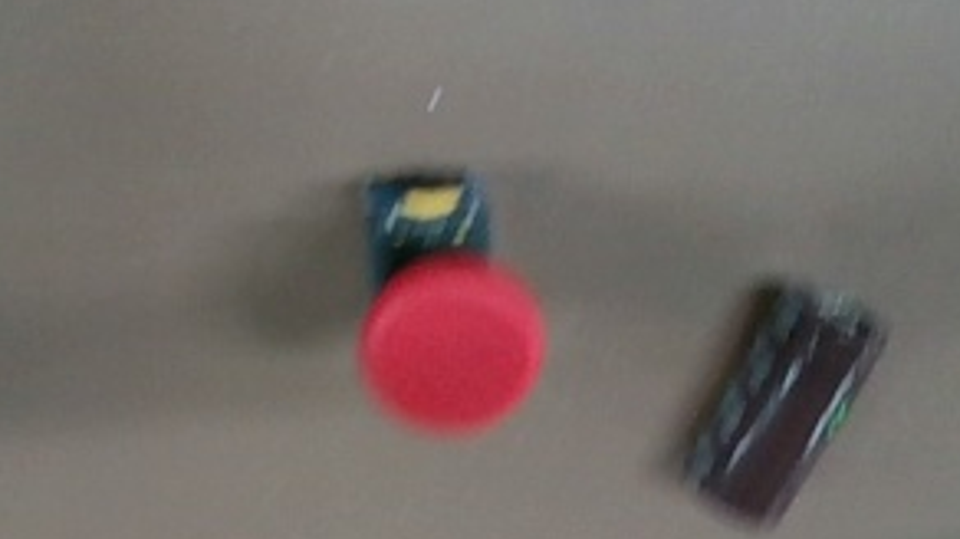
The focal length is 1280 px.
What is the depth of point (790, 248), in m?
0.342
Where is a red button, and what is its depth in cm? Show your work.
Pixel: (455, 333)
Opposite edges: (414, 421), (492, 265)
Apparent size = √((492 - 414)² + (421 - 265)²) = 174 px
Real size ≈ 3.7 cm
Depth = focal length · real size / apparent size = 1280 · 3.7 / 174 = 27.2 cm
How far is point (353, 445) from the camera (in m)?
0.361
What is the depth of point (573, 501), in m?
0.373
